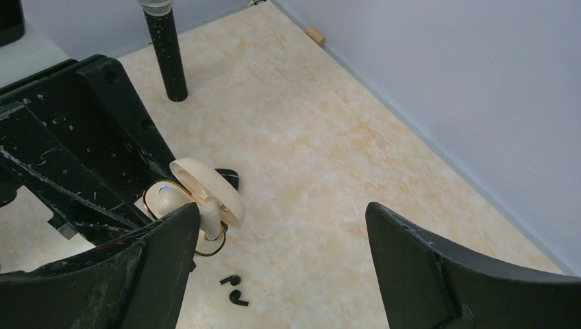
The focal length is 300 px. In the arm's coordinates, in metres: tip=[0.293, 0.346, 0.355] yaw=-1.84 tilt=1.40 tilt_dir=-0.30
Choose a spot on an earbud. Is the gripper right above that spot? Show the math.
Earbud: pixel (235, 295)
Going straight down, the gripper lands at: (245, 293)
Error right in the image ≈ -0.016 m
Error up in the image ≈ -0.003 m
Image right, in the arm's axes = (cos(yaw), sin(yaw)) = (cos(-1.84), sin(-1.84)) = (-0.266, -0.964)
Image up, in the arm's axes = (-sin(yaw), cos(yaw)) = (0.964, -0.266)
Move = error right × image right + error up × image up = -0.016 × (-0.266, -0.964) + (-0.003) × (0.964, -0.266) = (0.001, 0.016) m
New position = tip + move = (0.293, 0.346) + (0.001, 0.016) = (0.294, 0.362) m
Distance to move = √(0.001² + 0.016²) = 0.016 m
Lined up (within 0.02 m)? 0.016 < 0.02, so yes
